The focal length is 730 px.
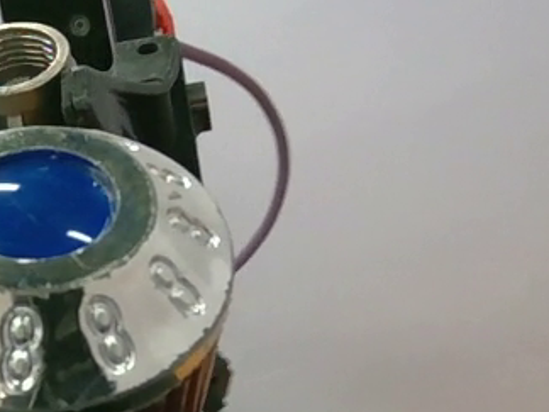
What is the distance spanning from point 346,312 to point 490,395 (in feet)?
0.457

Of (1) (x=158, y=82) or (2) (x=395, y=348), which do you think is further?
(2) (x=395, y=348)

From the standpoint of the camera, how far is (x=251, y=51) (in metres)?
0.668

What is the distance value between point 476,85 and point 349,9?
0.120 metres

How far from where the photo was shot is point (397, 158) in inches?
26.21

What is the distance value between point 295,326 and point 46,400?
0.641 metres

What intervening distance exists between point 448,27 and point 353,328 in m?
0.264

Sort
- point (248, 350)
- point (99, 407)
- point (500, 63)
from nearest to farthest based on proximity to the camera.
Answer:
point (99, 407), point (500, 63), point (248, 350)

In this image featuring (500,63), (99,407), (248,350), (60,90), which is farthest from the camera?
(248,350)

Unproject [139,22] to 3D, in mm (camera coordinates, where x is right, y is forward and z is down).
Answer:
(-52, 284, -71)

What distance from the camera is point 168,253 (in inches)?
2.91

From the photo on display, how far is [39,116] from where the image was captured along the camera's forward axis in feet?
0.464

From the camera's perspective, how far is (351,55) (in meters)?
0.660

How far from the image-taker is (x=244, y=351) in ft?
2.311

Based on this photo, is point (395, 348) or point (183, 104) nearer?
point (183, 104)

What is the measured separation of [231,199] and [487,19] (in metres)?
0.250

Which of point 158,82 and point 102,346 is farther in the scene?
point 158,82

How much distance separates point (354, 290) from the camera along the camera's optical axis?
0.684 m

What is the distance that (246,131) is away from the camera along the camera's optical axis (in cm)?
67.7

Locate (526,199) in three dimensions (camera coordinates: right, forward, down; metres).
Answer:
(0.198, 0.658, -0.003)

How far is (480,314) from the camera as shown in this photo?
0.674 m

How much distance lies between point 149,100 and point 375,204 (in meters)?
0.484

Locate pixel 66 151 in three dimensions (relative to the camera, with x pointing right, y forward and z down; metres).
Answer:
(-0.023, 0.079, -0.006)
